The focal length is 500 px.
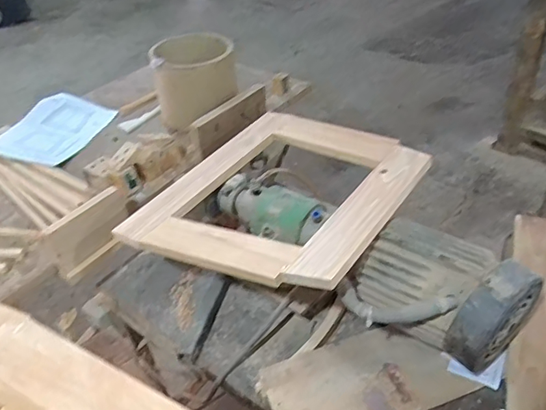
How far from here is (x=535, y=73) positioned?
7.483 feet

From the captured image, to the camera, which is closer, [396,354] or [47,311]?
[396,354]

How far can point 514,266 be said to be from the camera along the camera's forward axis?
69.9cm

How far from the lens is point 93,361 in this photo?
56.5 cm

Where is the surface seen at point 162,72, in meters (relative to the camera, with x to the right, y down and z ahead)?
(-0.278, -0.332, 1.256)

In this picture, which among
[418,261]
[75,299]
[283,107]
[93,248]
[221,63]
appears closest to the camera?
[418,261]

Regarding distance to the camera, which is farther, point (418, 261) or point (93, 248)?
point (93, 248)

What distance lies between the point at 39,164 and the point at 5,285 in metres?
0.344

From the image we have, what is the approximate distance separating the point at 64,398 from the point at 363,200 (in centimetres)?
51.0

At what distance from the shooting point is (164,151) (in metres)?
1.157

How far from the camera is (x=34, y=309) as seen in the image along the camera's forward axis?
2056 millimetres

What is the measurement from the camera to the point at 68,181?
115.3 cm

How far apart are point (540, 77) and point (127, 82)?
6.291ft

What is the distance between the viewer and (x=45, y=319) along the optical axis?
208.0 cm

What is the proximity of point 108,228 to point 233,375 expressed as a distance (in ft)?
1.294

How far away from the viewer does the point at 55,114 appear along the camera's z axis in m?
1.365

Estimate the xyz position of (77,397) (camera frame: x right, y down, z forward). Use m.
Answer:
(-0.208, 0.205, 0.536)

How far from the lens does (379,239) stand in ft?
2.563

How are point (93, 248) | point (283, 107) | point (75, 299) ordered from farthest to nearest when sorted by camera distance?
1. point (75, 299)
2. point (283, 107)
3. point (93, 248)

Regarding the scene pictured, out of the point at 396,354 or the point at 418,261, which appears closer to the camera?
the point at 418,261

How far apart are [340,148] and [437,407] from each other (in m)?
0.489

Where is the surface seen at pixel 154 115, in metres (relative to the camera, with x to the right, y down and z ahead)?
(-0.327, -0.247, 1.385)

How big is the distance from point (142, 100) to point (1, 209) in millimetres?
454
